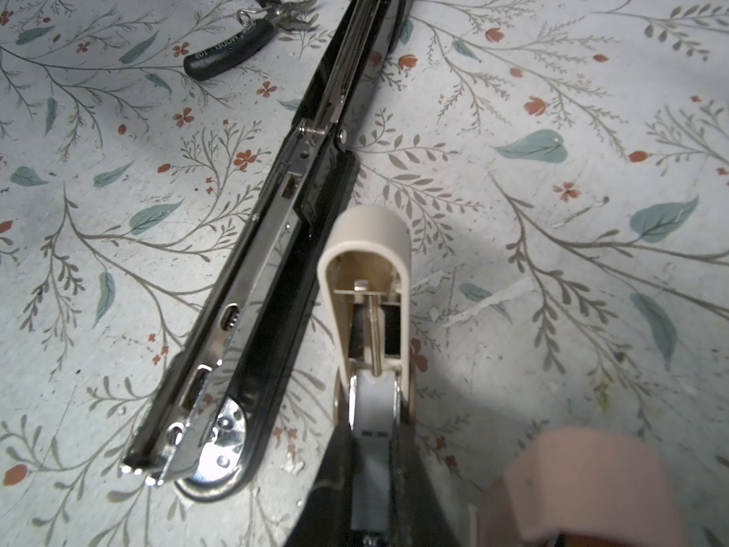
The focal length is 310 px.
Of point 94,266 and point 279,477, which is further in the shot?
point 94,266

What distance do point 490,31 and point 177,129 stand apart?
19.8 cm

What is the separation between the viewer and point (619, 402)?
0.111 meters

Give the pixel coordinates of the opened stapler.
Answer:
(367,227)

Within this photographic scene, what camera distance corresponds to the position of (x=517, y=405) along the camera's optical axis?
0.116m

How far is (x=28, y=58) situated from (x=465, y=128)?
33.6 centimetres

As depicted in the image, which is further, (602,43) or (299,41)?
(299,41)

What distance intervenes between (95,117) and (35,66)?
0.093 metres

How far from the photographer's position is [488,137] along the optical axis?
0.510ft

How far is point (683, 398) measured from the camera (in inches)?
4.26

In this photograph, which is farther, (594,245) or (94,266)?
(94,266)

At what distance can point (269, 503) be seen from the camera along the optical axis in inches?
4.65

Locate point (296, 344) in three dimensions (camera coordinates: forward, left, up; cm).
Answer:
(13.4, 2.9, -2.8)

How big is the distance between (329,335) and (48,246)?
17.2 cm

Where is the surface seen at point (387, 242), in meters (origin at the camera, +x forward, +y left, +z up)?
(0.067, -0.005, 0.007)

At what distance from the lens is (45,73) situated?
0.761 ft

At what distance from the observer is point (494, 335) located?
12.5 cm

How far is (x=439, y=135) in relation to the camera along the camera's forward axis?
0.525ft
